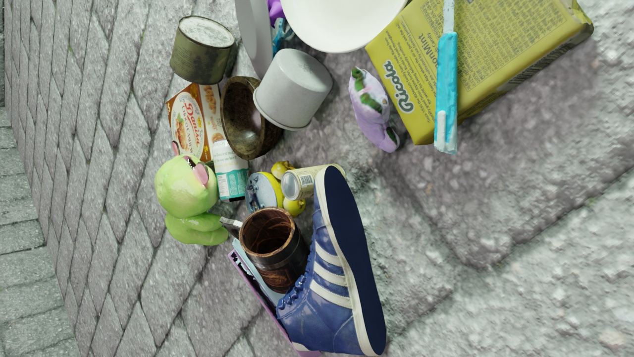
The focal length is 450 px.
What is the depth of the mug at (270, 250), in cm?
62.2
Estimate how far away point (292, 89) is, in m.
0.55
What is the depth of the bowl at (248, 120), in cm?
67.0
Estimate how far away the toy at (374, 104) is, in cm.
48.8
